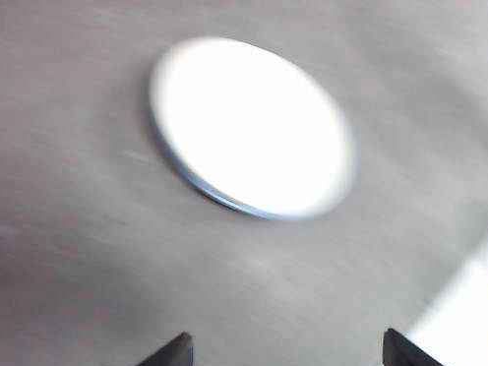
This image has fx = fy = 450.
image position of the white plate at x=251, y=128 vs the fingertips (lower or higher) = Higher
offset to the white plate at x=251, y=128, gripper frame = Left 4 centimeters, up 1 centimeter and forward 38 centimeters
